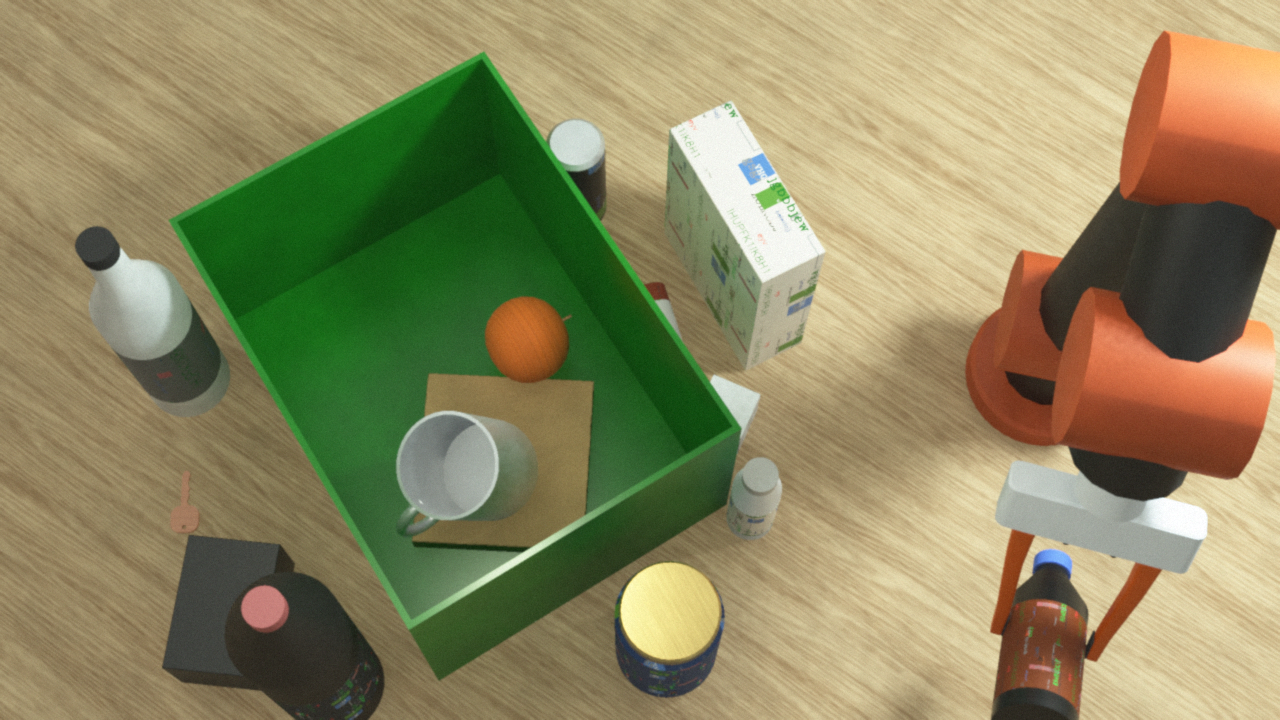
From the camera, how far is the jar at (x=668, y=628) (centimetres)? Reply in plain English.

The depth of the jar at (x=668, y=628) is 136 cm.

How far off is the point at (x=398, y=387) from whoever took this picture (centimetres)? Reply in plain English.

The depth of the point at (x=398, y=387) is 158 cm.

What is the distance between the camera and the mug at (x=463, y=470) (centimetres)? Reply in plain English.

The mug at (x=463, y=470) sits 152 cm from the camera.

Give me the range from the camera to the bottle at (x=754, y=499). [centimetres] Reply in plain English.

Looking through the camera, the bottle at (x=754, y=499) is about 144 cm away.

Taking 400 cm as the threshold, is the point at (x=850, y=269) beyond it from the camera? Return a boolean.

false

How much is the distance from the jar at (x=668, y=628) to the bottle at (x=754, y=499) (centimetres)? Reply in plain English.

The 3D distance between the jar at (x=668, y=628) and the bottle at (x=754, y=499) comes to 15 cm.

please estimate depth for the point at (x=699, y=414)
[centimetres] Reply in plain English.

The point at (x=699, y=414) is at a depth of 143 cm.

Give the 3D distance separating the point at (x=699, y=414) and the mug at (x=463, y=470). [centimetres] Reply in plain English.

A string stretched from the point at (x=699, y=414) to the mug at (x=463, y=470) would measure 23 cm.

